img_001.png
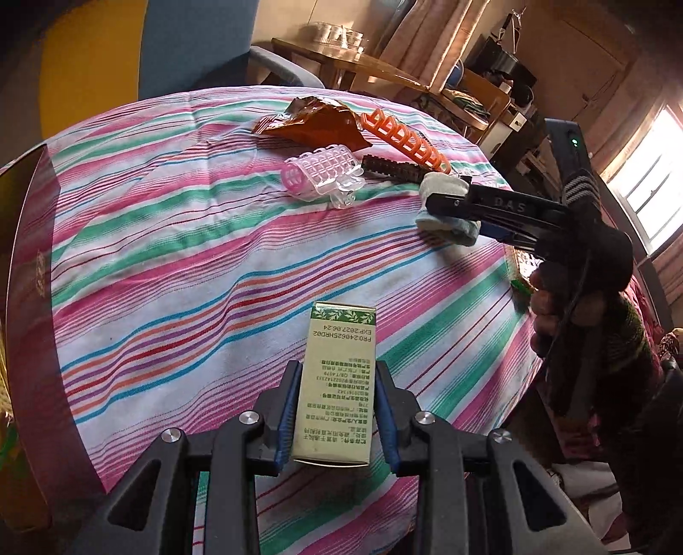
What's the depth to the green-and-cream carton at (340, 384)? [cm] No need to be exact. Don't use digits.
Ten centimetres

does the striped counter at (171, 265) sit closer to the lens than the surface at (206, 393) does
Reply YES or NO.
NO

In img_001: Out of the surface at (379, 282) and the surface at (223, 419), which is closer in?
The surface at (223, 419)

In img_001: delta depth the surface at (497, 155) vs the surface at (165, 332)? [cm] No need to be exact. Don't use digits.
One hundred fifty-seven centimetres

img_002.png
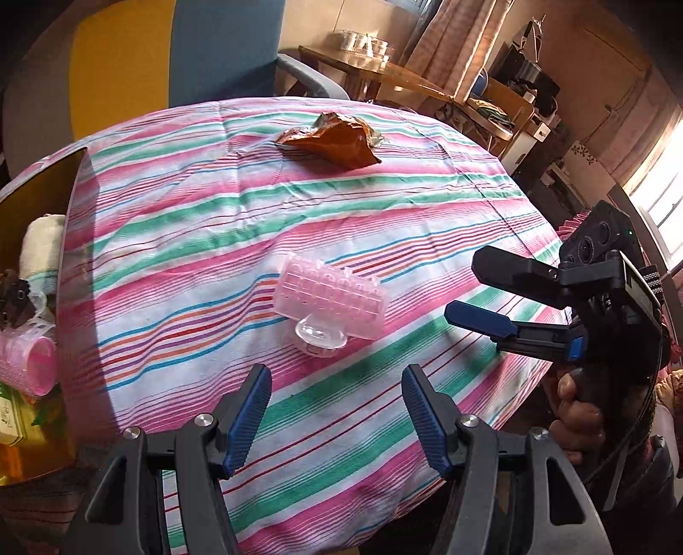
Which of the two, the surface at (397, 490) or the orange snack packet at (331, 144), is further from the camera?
The orange snack packet at (331, 144)

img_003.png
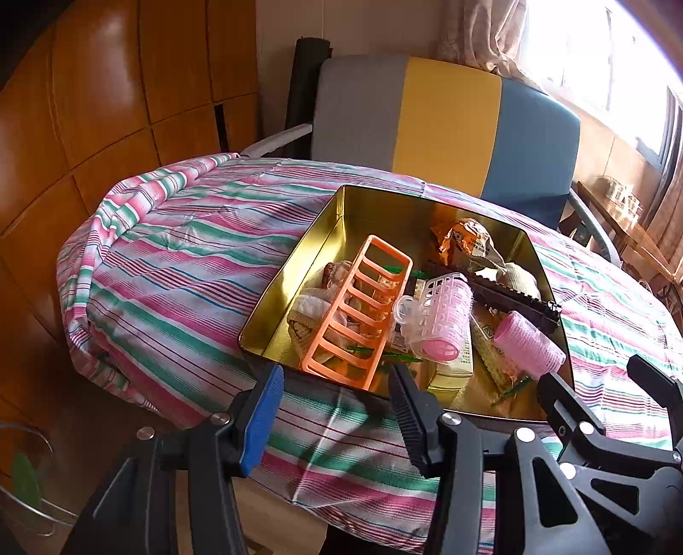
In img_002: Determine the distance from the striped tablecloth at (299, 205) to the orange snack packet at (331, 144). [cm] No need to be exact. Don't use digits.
Nine centimetres

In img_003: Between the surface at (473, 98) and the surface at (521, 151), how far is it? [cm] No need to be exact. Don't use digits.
Twenty-seven centimetres

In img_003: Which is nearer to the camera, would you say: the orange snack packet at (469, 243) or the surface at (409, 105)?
The orange snack packet at (469, 243)

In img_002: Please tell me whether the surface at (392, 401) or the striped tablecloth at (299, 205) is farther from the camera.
The striped tablecloth at (299, 205)

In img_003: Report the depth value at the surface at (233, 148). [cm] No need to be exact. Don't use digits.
One hundred eighteen centimetres

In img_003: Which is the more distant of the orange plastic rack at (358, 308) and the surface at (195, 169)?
The surface at (195, 169)

